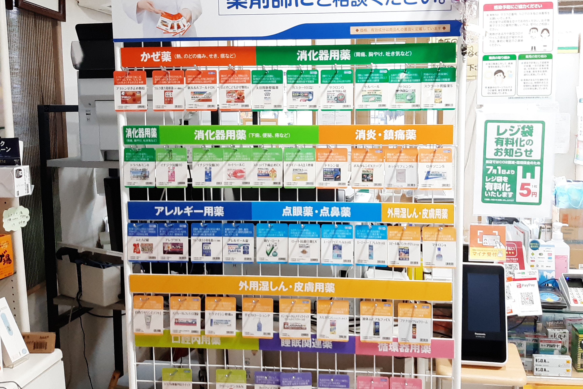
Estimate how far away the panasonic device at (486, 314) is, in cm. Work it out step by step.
Opposite edges: (485, 263), (484, 365)
True size ~ 28.9 cm
Size in pixels = sqrt((485 - 484)**2 + (365 - 263)**2) = 102 px
Focal length ~ 510 px
Depth = focal length * true size / size in pixels = 510 * 28.9 / 102 = 144.5 cm
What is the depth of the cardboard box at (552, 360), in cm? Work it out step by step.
Opposite edges: (532, 360), (571, 362)
True size ~ 11.3 cm
Size in pixels = sqrt((571 - 532)**2 + (362 - 360)**2) = 39 px
Depth = focal length * true size / size in pixels = 510 * 11.3 / 39 = 147.8 cm
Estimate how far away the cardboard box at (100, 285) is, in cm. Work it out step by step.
Opposite edges: (100, 268), (100, 305)
True size ~ 13.7 cm
Size in pixels = 305 - 268 = 37 px
Depth = focal length * true size / size in pixels = 510 * 13.7 / 37 = 188.8 cm
